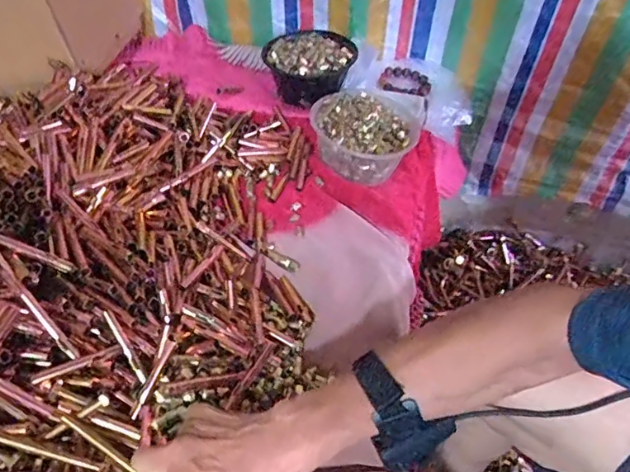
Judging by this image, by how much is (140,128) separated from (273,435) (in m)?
0.479

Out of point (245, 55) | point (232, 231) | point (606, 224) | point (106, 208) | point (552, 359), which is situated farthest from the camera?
point (606, 224)

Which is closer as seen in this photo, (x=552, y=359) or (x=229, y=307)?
(x=552, y=359)

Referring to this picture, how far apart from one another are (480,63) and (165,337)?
770 mm

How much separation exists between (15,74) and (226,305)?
1.893ft

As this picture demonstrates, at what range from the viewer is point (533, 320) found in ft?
1.258

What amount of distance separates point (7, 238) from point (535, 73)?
2.931ft

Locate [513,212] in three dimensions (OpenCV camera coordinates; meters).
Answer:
(0.485, -0.056, 1.291)

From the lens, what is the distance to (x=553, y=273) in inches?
48.42

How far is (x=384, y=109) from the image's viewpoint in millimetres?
843

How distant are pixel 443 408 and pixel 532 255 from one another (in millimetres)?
918

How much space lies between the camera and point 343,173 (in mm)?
798

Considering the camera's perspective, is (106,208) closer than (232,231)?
Yes

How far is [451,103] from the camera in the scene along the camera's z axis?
98.7cm

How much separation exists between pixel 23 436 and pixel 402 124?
65.5cm

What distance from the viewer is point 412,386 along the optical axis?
1.286ft

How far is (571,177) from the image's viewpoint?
1083 millimetres

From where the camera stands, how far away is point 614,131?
3.326ft

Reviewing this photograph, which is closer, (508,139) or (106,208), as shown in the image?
(106,208)

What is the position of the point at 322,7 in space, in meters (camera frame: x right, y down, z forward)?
(0.013, -0.430, 0.992)

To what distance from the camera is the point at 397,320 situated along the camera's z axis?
2.047ft

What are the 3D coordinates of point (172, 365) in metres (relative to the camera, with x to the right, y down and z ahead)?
(-0.144, 0.130, 0.510)

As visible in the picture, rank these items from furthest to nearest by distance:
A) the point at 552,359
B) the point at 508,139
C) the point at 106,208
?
the point at 508,139, the point at 106,208, the point at 552,359
